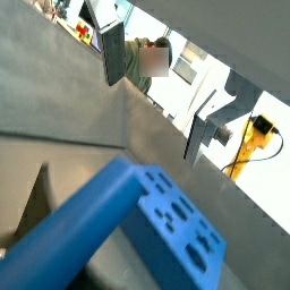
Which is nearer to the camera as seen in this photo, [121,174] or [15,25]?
[121,174]

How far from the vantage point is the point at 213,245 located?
1.216ft

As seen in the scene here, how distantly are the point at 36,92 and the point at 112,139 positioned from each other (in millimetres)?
247

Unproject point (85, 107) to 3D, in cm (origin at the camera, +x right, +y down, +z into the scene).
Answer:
(-14.7, -7.5, 46.3)

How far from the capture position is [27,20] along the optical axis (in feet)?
1.141

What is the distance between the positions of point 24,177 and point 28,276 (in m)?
0.186

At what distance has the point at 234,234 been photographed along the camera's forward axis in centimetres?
47.6

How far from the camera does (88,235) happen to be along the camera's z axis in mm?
128

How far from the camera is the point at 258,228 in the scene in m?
0.462

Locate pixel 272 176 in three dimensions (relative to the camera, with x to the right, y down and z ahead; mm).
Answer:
(1037, 186, 1389)

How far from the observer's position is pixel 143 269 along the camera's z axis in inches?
10.89

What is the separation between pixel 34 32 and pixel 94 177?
1.088ft

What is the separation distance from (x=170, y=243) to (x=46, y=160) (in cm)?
23.8

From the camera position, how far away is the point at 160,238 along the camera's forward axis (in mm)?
276

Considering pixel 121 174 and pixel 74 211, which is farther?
pixel 121 174

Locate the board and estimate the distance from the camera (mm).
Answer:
[113,221], 144 mm

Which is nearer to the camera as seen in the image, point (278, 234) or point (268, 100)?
point (278, 234)

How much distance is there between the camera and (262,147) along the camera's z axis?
0.534 meters
